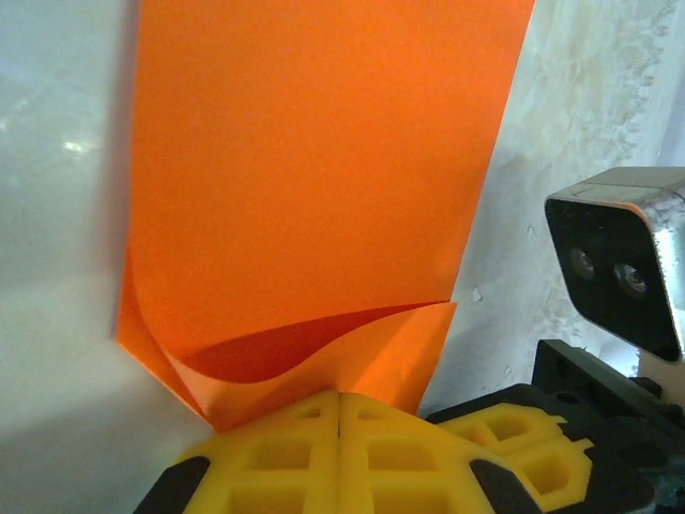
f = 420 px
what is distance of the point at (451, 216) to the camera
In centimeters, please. 11.6 centimeters
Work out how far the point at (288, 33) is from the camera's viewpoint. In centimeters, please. 6.2 centimeters
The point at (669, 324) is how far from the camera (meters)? 0.102 meters
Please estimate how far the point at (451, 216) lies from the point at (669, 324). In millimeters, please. 59 millimeters
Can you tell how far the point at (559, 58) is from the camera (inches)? 6.0 inches
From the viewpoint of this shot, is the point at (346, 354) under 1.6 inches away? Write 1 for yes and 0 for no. 0
